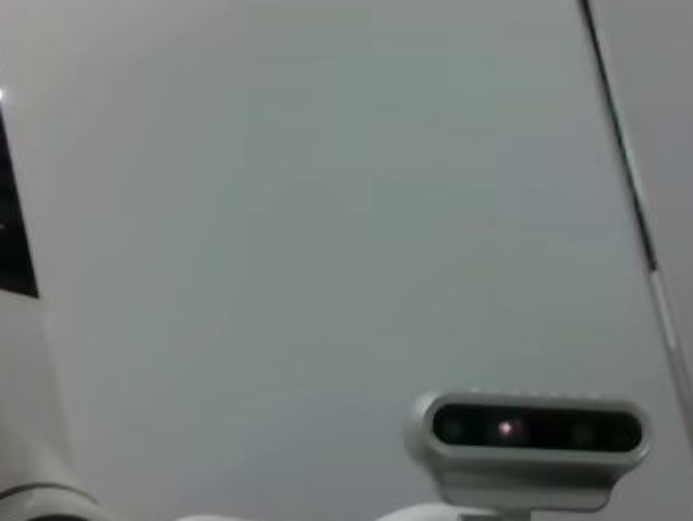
> The spot at (624, 450) and the spot at (159, 175): which is further from the camera?
The spot at (159, 175) is the more distant one.
> Give me the depth of the spot at (157, 56). Use mm.
Maybe 801 millimetres.
> Quick one: depth of the spot at (327, 470), in mm?
The depth is 726 millimetres.
> Say the depth of the spot at (107, 76). Use mm.
Looks like 813 millimetres.
> If I drew a straight line from the spot at (624, 450) to the spot at (157, 56), how long would it be, in mm?
I'd say 459 millimetres.
> Tell me the distance between the spot at (327, 470) and the spot at (262, 210). Use mm.
Roughly 169 millimetres in a straight line.
> From where this photo was taken, how far away is the spot at (262, 210), in mm?
Approximately 763 millimetres.
